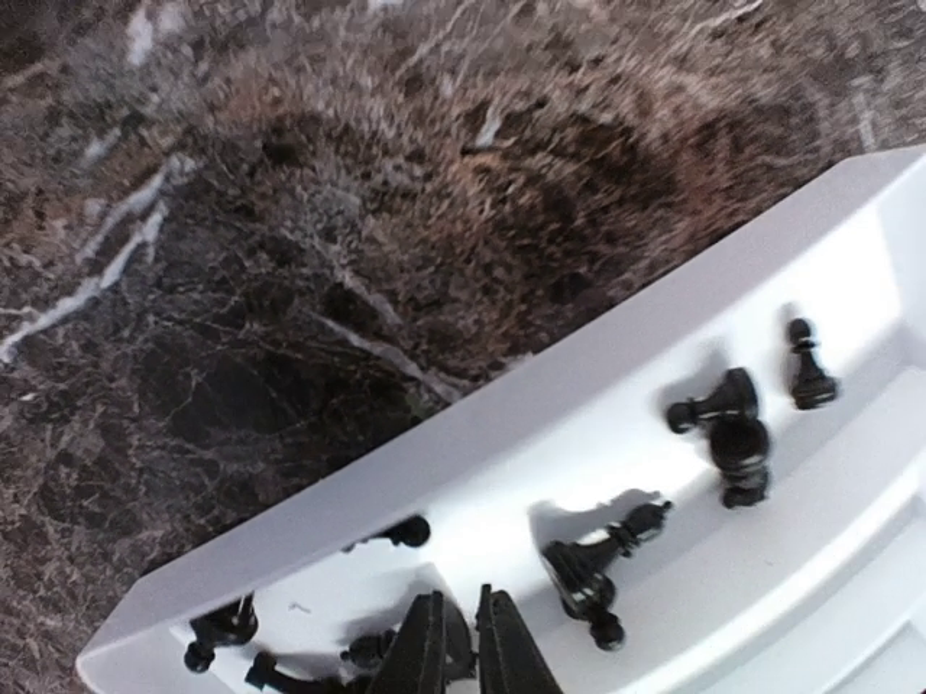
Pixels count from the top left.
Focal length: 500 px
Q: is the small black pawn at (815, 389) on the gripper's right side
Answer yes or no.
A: yes
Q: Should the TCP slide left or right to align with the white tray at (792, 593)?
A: right
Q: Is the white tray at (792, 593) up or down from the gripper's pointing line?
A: down
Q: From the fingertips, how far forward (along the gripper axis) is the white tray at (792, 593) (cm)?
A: approximately 3 cm
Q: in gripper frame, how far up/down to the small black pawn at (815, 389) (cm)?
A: 3 cm up
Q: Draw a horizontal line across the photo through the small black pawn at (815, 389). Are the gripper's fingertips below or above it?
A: below
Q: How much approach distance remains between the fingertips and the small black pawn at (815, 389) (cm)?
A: approximately 3 cm
